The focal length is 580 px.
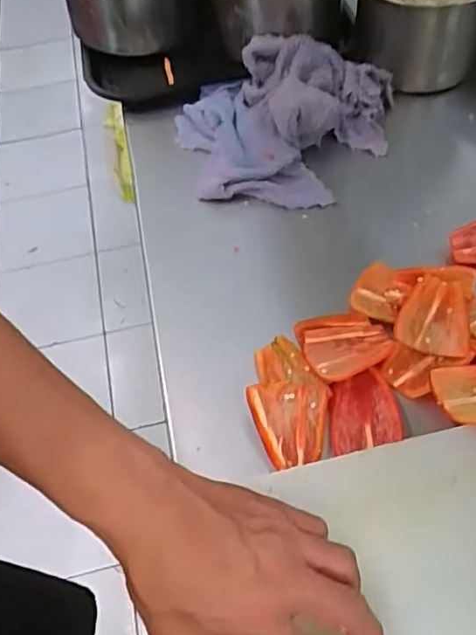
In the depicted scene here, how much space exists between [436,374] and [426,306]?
0.218ft

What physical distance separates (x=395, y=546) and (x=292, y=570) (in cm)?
10.4

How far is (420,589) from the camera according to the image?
14.27 inches

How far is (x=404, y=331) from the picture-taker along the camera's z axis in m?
0.47

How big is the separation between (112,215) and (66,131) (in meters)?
0.52

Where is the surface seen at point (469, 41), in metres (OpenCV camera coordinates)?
(0.248, -0.295, 0.615)

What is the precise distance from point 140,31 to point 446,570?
27.55 inches

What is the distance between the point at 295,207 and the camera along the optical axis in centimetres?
59.2

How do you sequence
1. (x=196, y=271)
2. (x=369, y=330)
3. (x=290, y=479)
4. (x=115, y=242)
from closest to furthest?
(x=290, y=479)
(x=369, y=330)
(x=196, y=271)
(x=115, y=242)

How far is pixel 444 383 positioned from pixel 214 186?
0.31m

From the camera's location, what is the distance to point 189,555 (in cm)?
30.0

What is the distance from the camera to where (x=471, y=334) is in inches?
18.09

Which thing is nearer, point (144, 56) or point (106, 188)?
point (144, 56)

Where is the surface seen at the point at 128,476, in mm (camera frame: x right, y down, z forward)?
(-58, 85, 309)

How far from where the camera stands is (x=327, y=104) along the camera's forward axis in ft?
2.00

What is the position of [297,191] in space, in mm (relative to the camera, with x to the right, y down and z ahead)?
(62, -129, 597)

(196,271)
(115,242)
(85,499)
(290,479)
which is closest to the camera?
(85,499)

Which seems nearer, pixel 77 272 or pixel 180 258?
pixel 180 258

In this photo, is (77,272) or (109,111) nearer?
(109,111)

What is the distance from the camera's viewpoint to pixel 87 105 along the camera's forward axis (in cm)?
220.3

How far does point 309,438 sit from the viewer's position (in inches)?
17.26

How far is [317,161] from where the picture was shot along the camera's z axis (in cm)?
64.0

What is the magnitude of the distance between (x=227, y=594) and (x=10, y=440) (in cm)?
13.6
